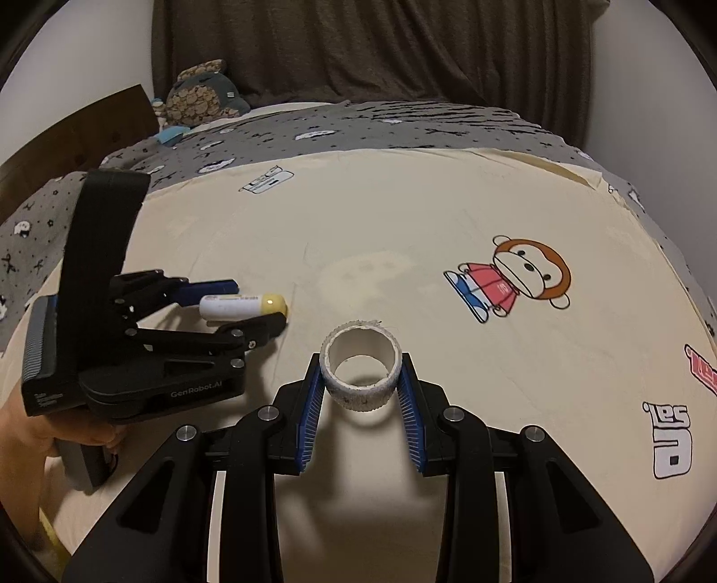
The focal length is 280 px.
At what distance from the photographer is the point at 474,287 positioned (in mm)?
194

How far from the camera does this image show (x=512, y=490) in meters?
0.055

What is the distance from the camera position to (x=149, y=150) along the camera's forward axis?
83.6 cm

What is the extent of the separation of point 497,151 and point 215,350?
47.4 centimetres

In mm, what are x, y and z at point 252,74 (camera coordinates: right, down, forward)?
(-588, -1244, 1101)

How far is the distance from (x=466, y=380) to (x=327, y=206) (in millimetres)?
230

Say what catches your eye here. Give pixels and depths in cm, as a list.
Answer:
- tape roll core (360, 370): 15.8 cm

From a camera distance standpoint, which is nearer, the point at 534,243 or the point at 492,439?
the point at 492,439

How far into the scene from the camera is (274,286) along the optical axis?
0.213 meters

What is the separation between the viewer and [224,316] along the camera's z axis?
0.598 feet

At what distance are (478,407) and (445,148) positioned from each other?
417mm

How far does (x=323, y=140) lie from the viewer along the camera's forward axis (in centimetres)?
48.7

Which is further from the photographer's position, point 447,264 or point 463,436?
point 447,264

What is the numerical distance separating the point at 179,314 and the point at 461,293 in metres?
0.230

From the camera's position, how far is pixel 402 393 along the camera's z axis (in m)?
0.100

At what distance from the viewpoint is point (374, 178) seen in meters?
0.330

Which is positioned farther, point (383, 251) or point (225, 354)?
point (383, 251)

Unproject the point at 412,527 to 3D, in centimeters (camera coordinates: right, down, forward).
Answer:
(2.6, 10.9, 9.4)
